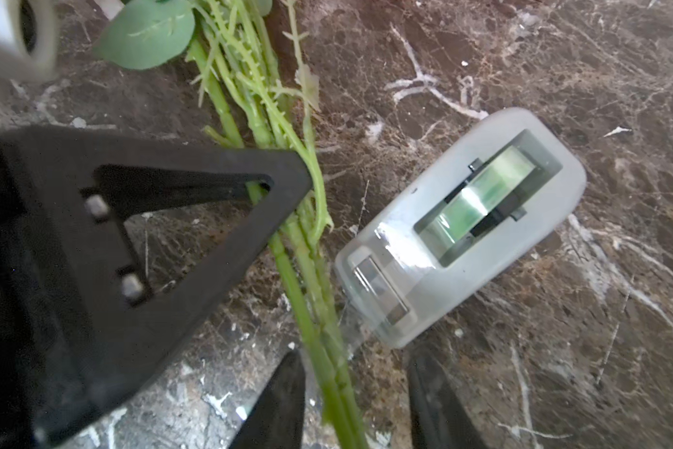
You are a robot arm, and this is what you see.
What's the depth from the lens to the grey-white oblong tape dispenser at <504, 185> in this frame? Estimated at 12.8 cm.
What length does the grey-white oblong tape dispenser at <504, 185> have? I'd put the grey-white oblong tape dispenser at <504, 185> at 11.5 cm.
